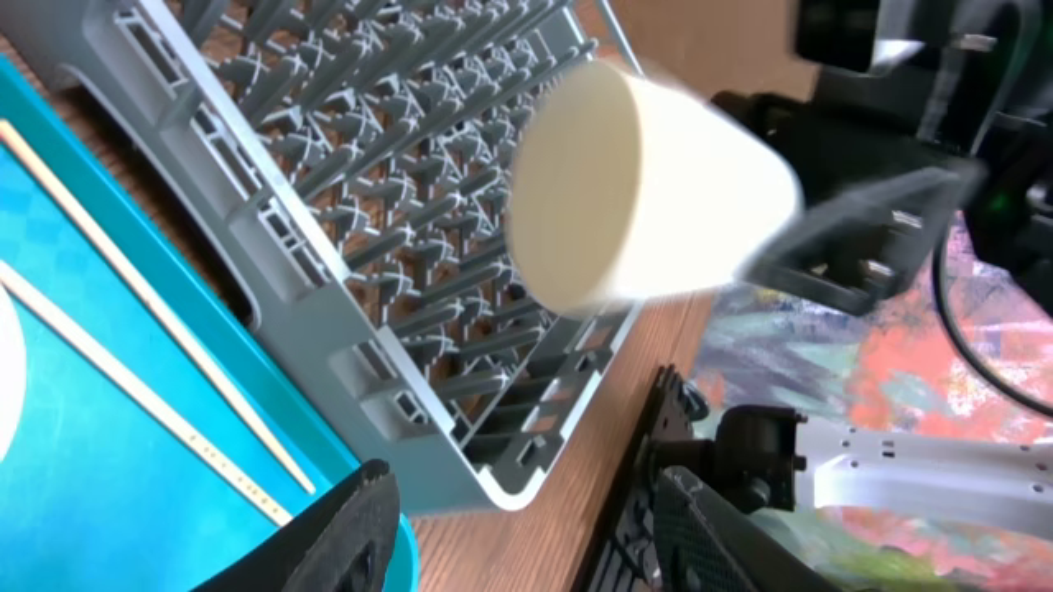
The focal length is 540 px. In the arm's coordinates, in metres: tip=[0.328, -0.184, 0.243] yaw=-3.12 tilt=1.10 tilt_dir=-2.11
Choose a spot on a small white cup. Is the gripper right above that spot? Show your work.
Small white cup: at (675, 244)
Going straight down, the gripper lands at: (146, 504)
Gap right in the picture ~ 0.056 m
Gap up in the picture ~ 0.070 m
Picture right, in the arm's axes = (cos(yaw), sin(yaw)) = (cos(-3.12), sin(-3.12)) = (-1.000, -0.022)
Picture up, in the arm's axes = (-sin(yaw), cos(yaw)) = (0.022, -1.000)
Move = gap right * picture right + gap up * picture up = 0.056 * (-1.000, -0.022) + 0.070 * (0.022, -1.000) = (-0.054, -0.071) m
Goal = tip + move = (0.328, -0.184) + (-0.054, -0.071) = (0.274, -0.255) m
Distance to move = sqrt((-0.054)**2 + (-0.071)**2) = 0.089 m
Lined up (within 0.02 m)? 0.089 >= 0.02, so no
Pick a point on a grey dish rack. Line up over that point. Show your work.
Grey dish rack: at (323, 115)
Going straight down, the gripper lands at: (146, 504)
Gap right in the picture ~ 0.039 m
Gap up in the picture ~ 0.255 m
Picture right, in the arm's axes = (cos(yaw), sin(yaw)) = (cos(-3.12), sin(-3.12)) = (-1.000, -0.022)
Picture up, in the arm's axes = (-sin(yaw), cos(yaw)) = (0.022, -1.000)
Move = gap right * picture right + gap up * picture up = 0.039 * (-1.000, -0.022) + 0.255 * (0.022, -1.000) = (-0.033, -0.256) m
Goal = tip + move = (0.328, -0.184) + (-0.033, -0.256) = (0.295, -0.440) m
Distance to move = sqrt((-0.033)**2 + (-0.256)**2) = 0.258 m
Lined up already (within 0.02 m)? 0.258 >= 0.02, so no
